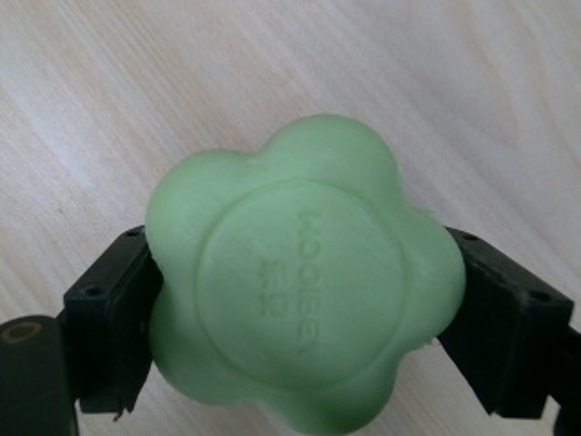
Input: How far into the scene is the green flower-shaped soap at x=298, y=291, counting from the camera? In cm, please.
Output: about 6.9 cm
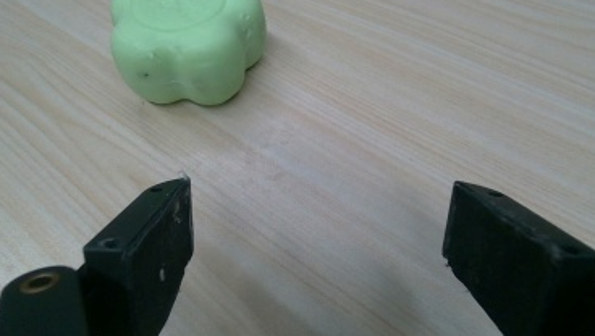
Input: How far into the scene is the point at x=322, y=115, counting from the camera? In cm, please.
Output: about 15.6 cm
